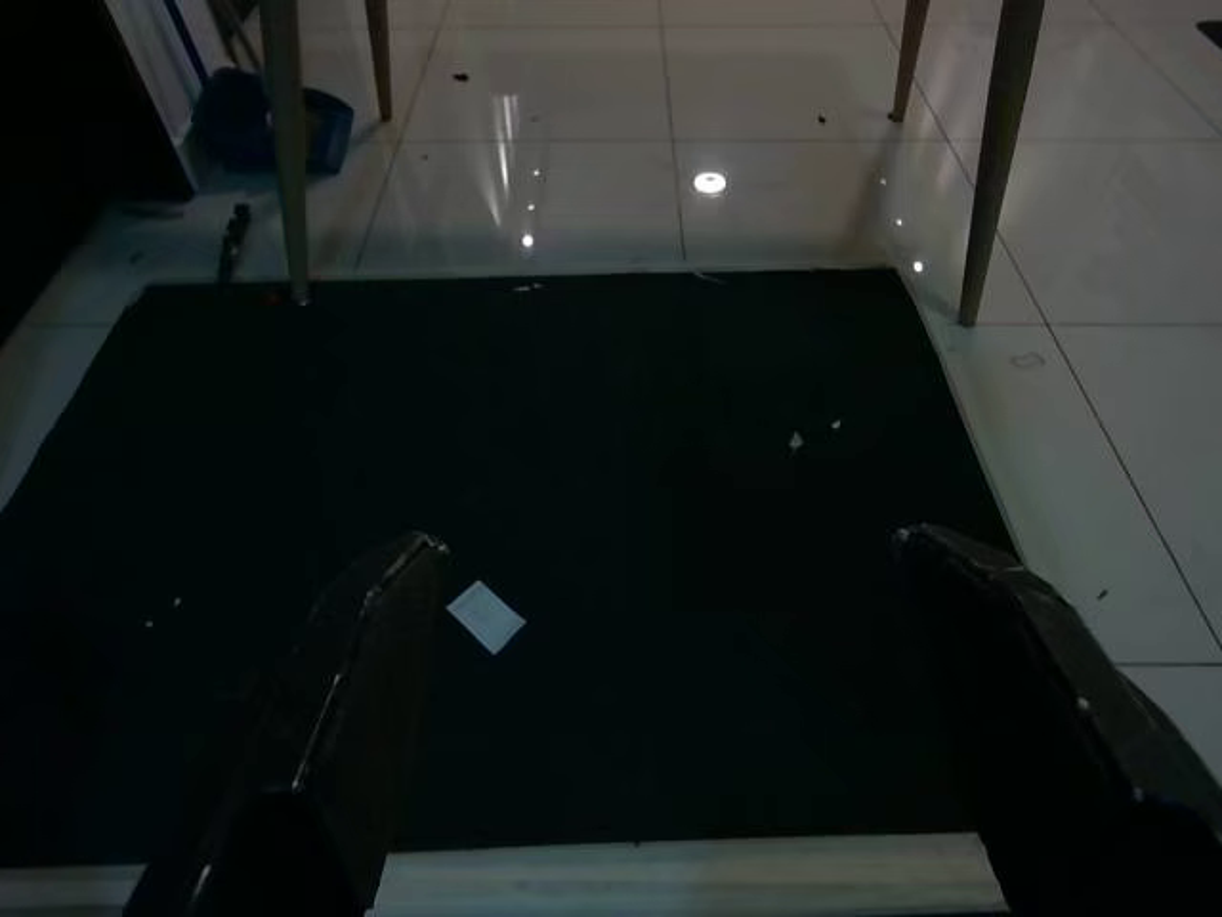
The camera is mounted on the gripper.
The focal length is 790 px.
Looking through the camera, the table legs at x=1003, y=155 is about 101 cm away.
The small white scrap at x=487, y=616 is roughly 5 cm across.
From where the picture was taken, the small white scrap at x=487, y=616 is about 88 cm away.
